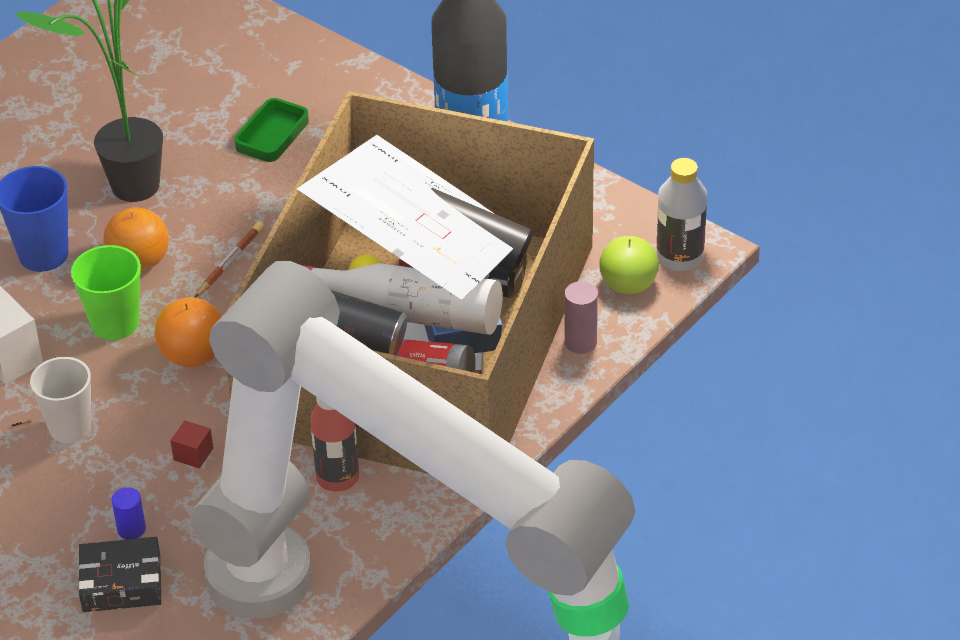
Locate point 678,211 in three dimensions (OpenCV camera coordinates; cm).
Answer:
(22.9, -12.5, 294.3)

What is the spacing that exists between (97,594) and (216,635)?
13.1 centimetres

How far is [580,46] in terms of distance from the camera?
4.733 meters

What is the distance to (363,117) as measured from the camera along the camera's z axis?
3004 millimetres

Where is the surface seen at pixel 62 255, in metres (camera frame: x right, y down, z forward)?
(-0.496, -0.077, 3.028)

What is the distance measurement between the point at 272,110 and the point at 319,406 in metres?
0.640

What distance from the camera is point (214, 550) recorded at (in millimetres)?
2607

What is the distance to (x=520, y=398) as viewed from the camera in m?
2.826

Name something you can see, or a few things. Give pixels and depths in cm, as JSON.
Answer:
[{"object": "cylinder", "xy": [581, 317], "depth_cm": 287.4}, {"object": "tray", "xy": [271, 129], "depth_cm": 320.0}]

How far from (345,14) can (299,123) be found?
65.35 inches

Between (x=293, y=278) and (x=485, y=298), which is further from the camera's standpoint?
(x=485, y=298)

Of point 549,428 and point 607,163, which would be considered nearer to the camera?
point 549,428

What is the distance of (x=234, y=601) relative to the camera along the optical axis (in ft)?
8.637

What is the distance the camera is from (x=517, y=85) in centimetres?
465.6

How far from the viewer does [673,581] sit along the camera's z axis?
12.553ft

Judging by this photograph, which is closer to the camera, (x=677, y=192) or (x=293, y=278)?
(x=293, y=278)

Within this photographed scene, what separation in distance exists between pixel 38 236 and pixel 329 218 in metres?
0.340

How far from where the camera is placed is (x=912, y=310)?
166.29 inches
